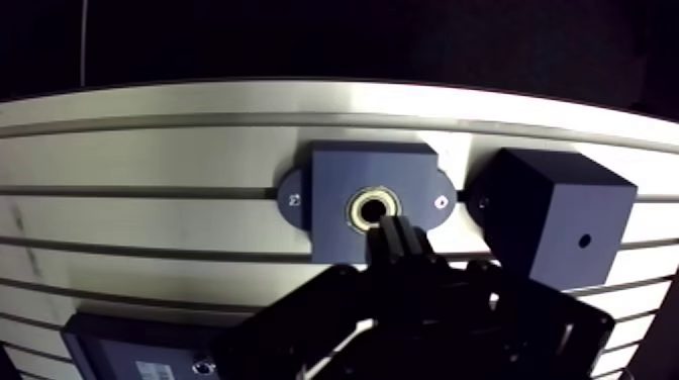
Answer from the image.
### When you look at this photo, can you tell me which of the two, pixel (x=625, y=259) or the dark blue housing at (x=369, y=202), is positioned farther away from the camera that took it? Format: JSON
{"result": "pixel (x=625, y=259)"}

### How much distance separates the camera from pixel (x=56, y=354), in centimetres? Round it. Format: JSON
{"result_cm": 32}

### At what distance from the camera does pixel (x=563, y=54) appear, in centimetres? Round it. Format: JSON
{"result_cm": 106}

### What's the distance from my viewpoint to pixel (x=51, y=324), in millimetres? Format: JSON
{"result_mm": 310}

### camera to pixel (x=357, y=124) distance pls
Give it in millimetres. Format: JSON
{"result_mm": 244}

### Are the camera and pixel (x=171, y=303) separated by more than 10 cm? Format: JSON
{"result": true}

